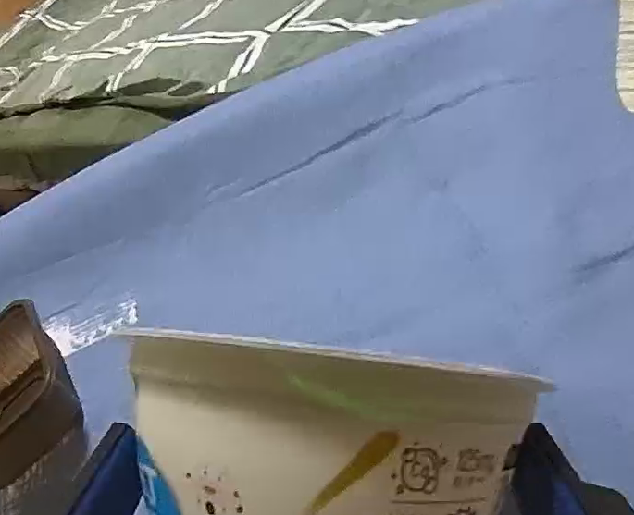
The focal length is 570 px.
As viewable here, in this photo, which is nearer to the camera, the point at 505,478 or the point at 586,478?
the point at 505,478

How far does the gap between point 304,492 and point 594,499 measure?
0.159 feet

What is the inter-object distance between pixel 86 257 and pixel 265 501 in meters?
0.215

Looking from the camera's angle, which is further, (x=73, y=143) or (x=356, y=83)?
(x=73, y=143)

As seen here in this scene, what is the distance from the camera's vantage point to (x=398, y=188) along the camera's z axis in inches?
8.37

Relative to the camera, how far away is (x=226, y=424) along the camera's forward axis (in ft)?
0.269

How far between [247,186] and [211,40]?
78.2cm

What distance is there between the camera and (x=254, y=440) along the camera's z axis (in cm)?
8.1

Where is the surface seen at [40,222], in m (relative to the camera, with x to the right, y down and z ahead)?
(-0.148, -0.020, 0.280)

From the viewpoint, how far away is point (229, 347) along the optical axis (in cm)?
8.2

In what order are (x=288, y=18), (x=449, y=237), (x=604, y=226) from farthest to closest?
(x=288, y=18) → (x=449, y=237) → (x=604, y=226)

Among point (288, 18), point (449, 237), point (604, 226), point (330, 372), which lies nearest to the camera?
point (330, 372)

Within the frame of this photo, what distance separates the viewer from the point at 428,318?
6.82 inches

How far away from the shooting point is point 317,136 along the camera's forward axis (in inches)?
9.64

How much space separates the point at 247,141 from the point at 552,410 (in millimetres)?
177

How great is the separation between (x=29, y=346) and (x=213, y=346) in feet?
0.601

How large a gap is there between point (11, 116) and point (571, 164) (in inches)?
57.71

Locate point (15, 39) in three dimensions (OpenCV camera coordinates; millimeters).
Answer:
(-1007, -742, 1616)

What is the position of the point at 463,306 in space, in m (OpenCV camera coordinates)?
(0.045, 0.015, 0.171)

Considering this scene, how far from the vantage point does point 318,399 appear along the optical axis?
0.080 meters

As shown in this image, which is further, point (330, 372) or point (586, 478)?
point (586, 478)

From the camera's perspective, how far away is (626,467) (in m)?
0.121

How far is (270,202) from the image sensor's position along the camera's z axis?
9.27 inches
